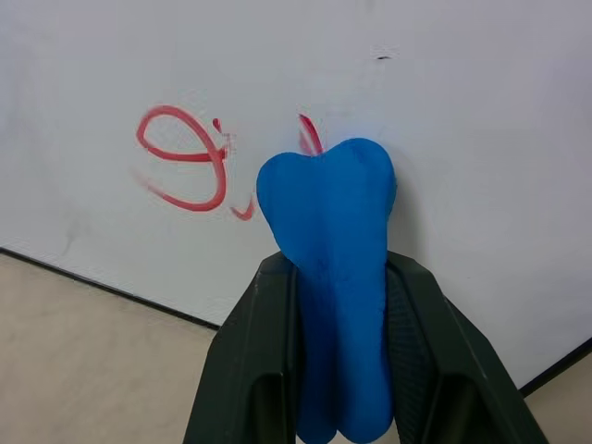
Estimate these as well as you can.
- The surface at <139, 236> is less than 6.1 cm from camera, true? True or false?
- False.
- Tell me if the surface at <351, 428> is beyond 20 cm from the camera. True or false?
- False.
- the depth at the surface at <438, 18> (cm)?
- 7.8 cm.
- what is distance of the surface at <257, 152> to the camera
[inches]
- 4.4 in.
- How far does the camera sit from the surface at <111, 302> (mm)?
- 168 mm.
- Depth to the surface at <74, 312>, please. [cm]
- 17.6 cm.
